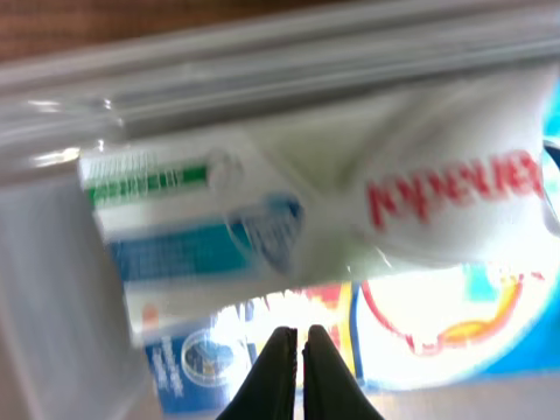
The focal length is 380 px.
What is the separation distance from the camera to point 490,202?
0.085 m

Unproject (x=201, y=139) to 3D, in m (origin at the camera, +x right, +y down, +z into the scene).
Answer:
(-0.018, -0.016, 0.088)

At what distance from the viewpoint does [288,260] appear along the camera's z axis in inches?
3.51

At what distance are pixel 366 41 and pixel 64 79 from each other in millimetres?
115

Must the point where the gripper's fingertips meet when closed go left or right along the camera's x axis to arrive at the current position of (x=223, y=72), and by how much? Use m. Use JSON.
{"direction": "left", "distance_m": 0.023}

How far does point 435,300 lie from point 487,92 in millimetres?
71

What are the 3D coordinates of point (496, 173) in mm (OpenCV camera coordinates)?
(49, -8, 84)

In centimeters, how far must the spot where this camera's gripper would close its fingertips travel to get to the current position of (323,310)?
3.6

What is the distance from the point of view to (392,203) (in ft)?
0.275

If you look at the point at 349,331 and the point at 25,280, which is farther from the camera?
the point at 25,280

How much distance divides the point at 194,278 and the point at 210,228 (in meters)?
0.015

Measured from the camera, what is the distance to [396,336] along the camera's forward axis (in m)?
0.130

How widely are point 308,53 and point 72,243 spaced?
0.406 ft

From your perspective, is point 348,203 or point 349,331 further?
point 349,331

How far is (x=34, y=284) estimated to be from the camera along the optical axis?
0.168 m

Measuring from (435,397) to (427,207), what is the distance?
5.12 inches

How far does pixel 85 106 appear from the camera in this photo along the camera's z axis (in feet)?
0.486

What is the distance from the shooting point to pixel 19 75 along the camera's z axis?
0.482 feet

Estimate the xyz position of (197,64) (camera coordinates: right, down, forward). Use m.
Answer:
(-0.031, -0.054, 0.142)

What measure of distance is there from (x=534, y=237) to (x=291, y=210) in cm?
5.9

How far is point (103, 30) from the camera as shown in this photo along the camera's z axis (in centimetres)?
14.1

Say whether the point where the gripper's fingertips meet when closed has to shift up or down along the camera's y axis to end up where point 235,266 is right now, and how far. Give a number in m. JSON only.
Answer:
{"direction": "up", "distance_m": 0.020}

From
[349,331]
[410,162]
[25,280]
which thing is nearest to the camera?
[410,162]

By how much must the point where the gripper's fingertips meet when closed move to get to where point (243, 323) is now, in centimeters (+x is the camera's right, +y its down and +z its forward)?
(-1.5, 0.5, 3.4)

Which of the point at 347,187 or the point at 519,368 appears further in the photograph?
the point at 519,368

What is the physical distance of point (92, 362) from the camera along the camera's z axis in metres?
0.176

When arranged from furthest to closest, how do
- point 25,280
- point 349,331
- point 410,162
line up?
1. point 25,280
2. point 349,331
3. point 410,162
